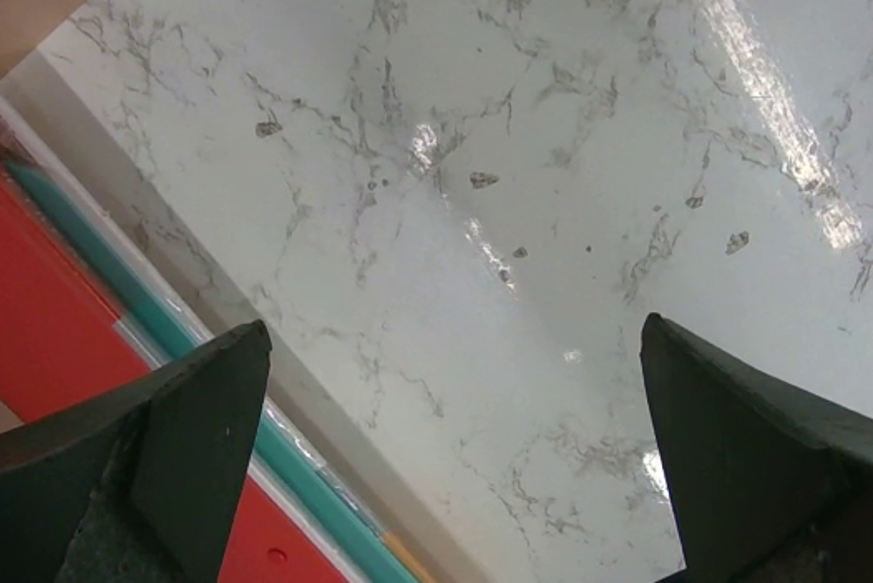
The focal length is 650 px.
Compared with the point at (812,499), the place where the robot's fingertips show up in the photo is higher.
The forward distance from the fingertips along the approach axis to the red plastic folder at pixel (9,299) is 5.4 centimetres.
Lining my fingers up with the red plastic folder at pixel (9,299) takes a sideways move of 16.0 centimetres to the left.
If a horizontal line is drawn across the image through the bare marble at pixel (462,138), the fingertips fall below it.
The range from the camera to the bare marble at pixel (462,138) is 24.9 centimetres.
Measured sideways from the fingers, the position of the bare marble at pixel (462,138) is 0.3 centimetres to the right.
